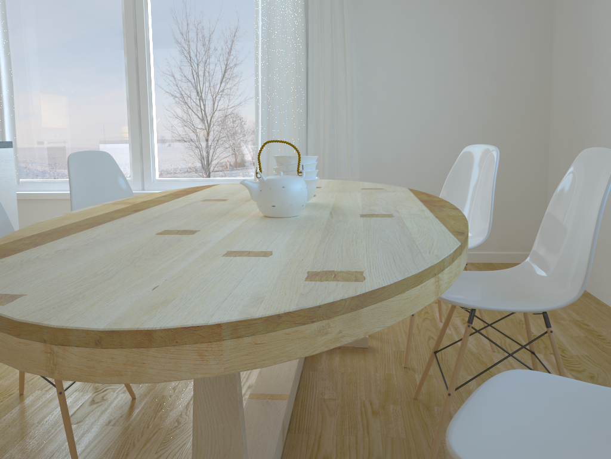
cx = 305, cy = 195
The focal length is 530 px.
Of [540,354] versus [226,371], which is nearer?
[226,371]

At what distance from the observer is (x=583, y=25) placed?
126 inches

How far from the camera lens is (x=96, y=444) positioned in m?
1.65

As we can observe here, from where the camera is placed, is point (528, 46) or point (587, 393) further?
point (528, 46)

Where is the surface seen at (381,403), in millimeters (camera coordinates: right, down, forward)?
(270, 737, 1878)

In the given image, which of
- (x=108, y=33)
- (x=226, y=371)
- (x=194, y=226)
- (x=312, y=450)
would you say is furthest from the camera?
(x=108, y=33)

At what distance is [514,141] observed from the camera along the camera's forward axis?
3814 mm

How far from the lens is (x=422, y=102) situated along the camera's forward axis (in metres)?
3.85

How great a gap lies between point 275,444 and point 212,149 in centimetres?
294

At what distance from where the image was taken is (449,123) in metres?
3.85

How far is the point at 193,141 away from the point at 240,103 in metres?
0.48

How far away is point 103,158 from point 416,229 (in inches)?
71.9

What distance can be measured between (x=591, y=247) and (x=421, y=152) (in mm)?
2524

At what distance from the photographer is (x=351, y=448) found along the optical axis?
1.61 m

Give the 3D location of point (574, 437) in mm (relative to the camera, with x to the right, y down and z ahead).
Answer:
(442, 395, 866)

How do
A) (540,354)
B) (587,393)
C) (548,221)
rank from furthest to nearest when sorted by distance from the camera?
1. (540,354)
2. (548,221)
3. (587,393)

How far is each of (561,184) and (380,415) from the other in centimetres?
98

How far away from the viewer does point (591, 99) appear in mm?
3103

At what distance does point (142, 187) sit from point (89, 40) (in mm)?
1220

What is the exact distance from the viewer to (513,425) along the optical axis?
0.89 meters

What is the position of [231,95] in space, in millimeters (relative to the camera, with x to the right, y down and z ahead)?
(-573, -776, 4071)

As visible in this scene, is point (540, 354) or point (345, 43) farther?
point (345, 43)

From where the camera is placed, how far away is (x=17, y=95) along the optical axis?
4241 millimetres
